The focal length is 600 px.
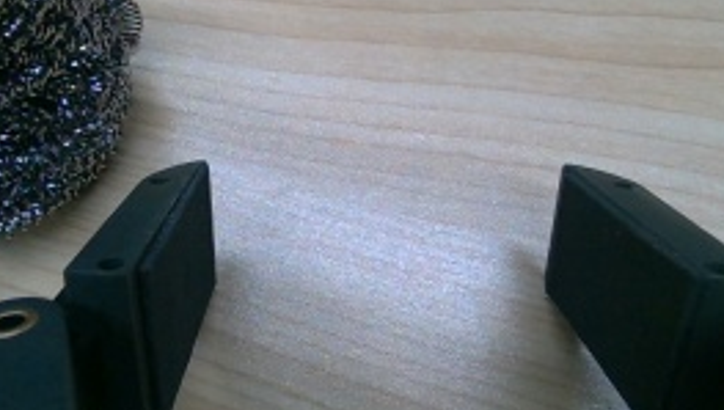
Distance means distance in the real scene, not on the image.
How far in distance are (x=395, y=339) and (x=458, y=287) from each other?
15mm

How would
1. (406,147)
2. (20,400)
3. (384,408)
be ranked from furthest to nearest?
(406,147) → (384,408) → (20,400)

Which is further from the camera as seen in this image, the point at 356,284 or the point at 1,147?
the point at 356,284

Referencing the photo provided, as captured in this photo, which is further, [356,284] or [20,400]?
[356,284]

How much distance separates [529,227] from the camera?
0.114 metres

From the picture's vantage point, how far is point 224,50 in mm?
130

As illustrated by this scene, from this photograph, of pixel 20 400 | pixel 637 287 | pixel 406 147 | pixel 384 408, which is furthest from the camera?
pixel 406 147

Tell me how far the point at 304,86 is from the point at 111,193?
4.5 cm

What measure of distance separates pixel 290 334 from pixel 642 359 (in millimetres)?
54

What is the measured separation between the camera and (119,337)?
0.210 feet

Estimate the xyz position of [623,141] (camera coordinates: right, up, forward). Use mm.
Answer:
(53, 13, 125)

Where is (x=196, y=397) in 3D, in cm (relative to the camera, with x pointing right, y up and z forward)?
(-2.7, -3.1, 9.7)

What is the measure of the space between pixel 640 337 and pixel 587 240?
0.59 inches

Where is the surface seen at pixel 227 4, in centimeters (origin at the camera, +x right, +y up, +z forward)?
(-3.2, 4.7, 13.7)

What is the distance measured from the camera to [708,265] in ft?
0.221

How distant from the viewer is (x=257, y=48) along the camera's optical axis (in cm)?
13.1

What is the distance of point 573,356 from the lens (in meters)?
0.104

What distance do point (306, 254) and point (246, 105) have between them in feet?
0.118

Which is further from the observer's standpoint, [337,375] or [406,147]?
[406,147]

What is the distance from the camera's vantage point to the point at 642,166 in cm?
12.2

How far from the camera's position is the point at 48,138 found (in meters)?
0.092

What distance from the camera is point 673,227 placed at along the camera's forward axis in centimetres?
7.5

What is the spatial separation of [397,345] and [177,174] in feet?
0.152
